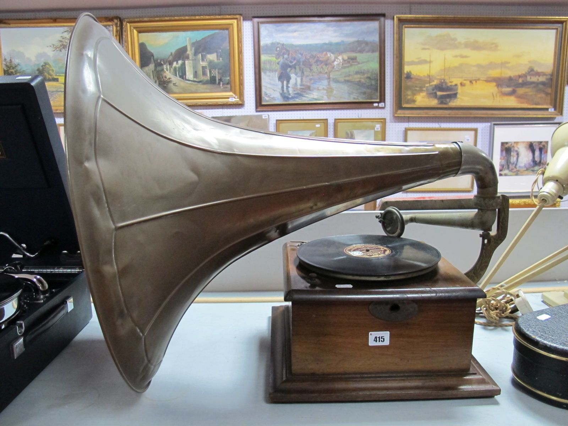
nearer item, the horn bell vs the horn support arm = horn bell
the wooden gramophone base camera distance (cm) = 83
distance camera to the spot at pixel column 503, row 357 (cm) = 96
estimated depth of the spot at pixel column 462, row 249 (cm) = 130
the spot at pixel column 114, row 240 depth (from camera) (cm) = 61
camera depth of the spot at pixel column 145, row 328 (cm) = 67
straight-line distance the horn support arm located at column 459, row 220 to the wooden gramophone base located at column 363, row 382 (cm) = 39
